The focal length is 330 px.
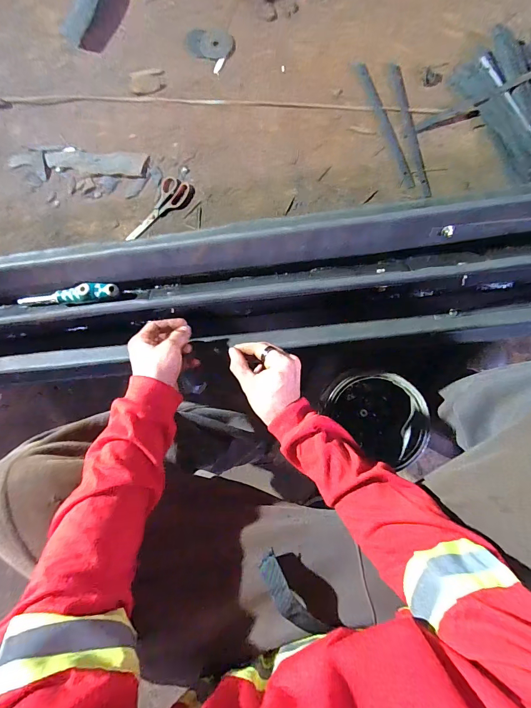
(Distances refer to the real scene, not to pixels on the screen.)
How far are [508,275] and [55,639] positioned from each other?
63.4 centimetres

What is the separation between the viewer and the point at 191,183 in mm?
814

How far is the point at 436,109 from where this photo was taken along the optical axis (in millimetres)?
761

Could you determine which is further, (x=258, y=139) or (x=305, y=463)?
(x=258, y=139)

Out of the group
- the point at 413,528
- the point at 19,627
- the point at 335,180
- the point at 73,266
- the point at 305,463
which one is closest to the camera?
the point at 19,627

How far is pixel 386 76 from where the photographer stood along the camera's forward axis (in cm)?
79.7

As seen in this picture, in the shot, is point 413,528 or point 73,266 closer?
point 413,528

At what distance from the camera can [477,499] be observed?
1.065ft

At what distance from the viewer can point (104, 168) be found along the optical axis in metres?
0.849

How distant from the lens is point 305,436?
379 millimetres

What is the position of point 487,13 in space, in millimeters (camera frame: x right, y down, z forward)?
(515, -788, 763)

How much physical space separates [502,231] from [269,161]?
54.5 cm

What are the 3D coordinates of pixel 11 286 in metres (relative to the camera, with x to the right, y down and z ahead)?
(-0.415, -0.110, 0.537)

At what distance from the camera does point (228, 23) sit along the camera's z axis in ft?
2.751

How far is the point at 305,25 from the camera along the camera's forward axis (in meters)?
0.818

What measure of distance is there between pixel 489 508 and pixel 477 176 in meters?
0.742

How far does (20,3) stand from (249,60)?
68.3cm

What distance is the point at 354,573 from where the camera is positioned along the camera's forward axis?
0.358 metres

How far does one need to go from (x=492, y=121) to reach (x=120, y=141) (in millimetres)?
882

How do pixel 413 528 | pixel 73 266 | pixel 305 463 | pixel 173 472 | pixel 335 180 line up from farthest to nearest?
1. pixel 335 180
2. pixel 73 266
3. pixel 173 472
4. pixel 305 463
5. pixel 413 528

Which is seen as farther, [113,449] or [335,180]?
[335,180]

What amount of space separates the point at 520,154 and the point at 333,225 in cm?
58.6

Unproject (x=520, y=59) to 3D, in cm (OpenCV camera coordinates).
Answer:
(55.8, -64.3, 72.0)
